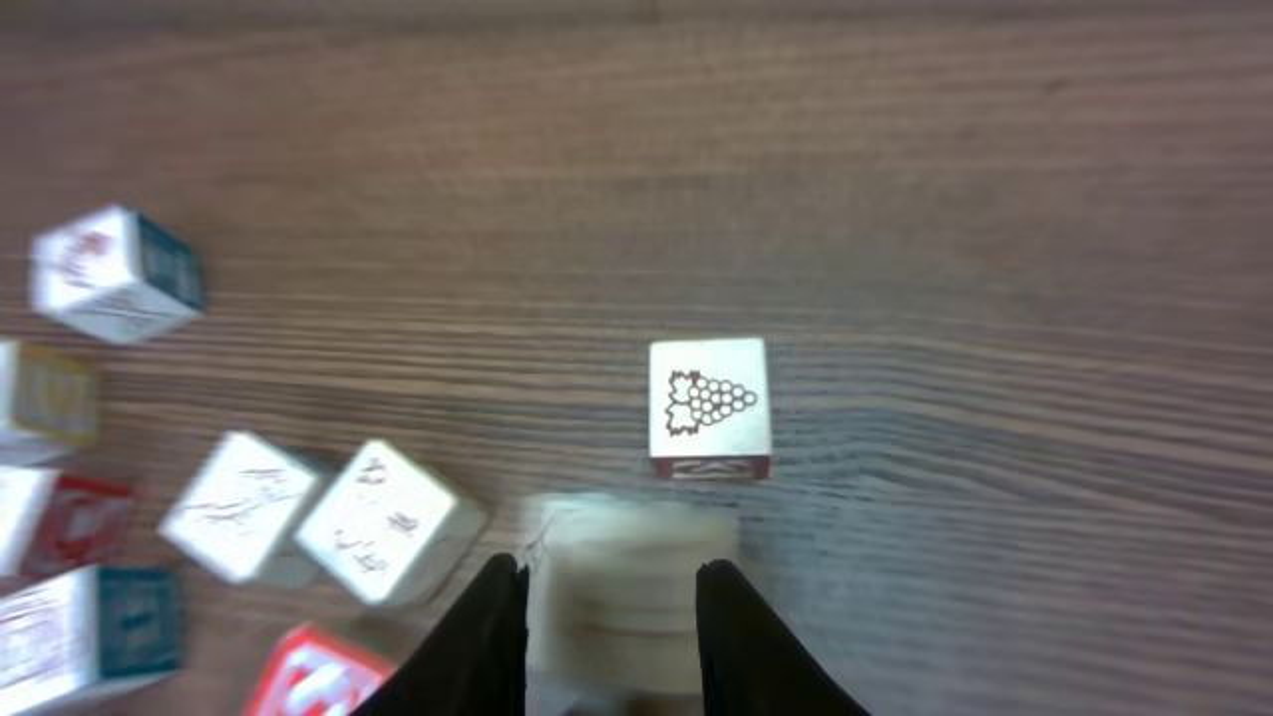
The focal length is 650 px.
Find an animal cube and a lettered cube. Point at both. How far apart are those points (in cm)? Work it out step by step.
Animal cube: pixel (394, 524), depth ≈ 16.0 cm
Lettered cube: pixel (116, 285), depth ≈ 20.2 cm
Difference across the image ≈ 12.2 cm
Depth difference = 20.2 - 16.0 = 4.2 cm
Straight-line distance = sqrt(difference across the image^2 + depth difference^2) = sqrt(12.2^2 + 4.2^2) = 12.9 cm
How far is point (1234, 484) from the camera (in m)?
0.165
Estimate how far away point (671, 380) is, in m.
0.164
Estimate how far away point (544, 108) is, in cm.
24.3
